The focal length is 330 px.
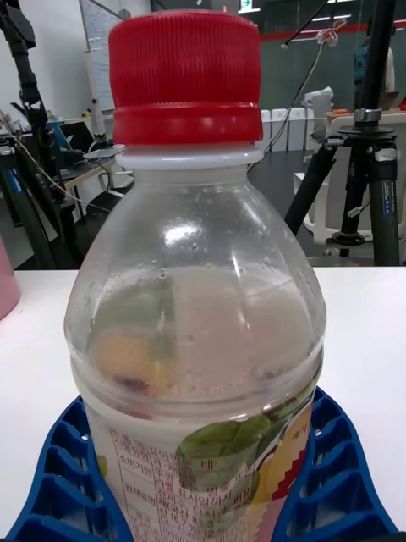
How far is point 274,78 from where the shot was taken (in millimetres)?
5823

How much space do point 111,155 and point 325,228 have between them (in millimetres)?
1503

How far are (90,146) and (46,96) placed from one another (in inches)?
29.13

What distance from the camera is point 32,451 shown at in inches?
8.64

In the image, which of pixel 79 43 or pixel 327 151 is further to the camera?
pixel 79 43

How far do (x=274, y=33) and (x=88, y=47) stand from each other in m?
4.114

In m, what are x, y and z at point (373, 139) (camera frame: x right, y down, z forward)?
(0.293, -0.226, 0.554)

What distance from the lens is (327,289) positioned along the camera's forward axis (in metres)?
0.366

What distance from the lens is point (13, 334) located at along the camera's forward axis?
1.110ft

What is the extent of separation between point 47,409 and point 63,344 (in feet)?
0.258

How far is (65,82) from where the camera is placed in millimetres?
2978

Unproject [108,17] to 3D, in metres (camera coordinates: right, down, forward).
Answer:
(-0.893, -2.503, 3.199)

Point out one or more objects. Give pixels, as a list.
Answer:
- bottle (199, 339)

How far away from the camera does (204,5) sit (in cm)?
552.5

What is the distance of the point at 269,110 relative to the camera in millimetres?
6095

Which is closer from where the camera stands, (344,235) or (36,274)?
(36,274)

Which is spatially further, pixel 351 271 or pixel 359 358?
pixel 351 271

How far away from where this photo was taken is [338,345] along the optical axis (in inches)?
11.28
